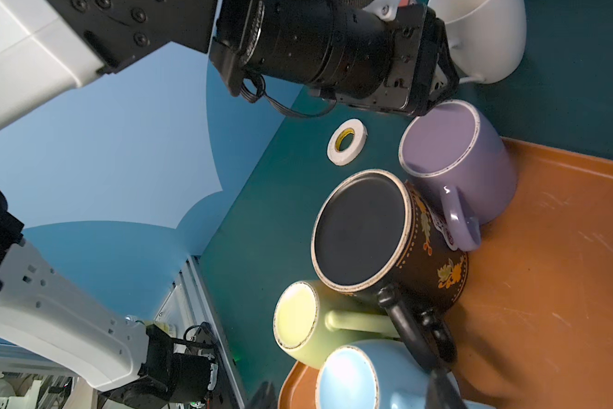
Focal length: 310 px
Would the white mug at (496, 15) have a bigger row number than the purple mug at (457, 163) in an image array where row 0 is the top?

No

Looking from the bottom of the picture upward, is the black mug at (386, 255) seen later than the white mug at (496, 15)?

No

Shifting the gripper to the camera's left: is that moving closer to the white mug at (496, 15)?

No

